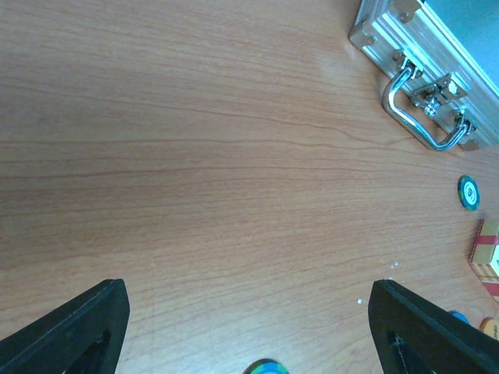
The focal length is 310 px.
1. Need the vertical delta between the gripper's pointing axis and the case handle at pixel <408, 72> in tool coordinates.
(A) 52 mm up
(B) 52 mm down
(A) 52 mm up
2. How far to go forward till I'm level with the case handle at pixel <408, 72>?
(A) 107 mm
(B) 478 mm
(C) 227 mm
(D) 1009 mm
(C) 227 mm
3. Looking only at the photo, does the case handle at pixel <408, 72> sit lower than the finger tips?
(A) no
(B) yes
(A) no
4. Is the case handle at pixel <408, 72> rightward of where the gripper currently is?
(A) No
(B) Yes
(B) Yes
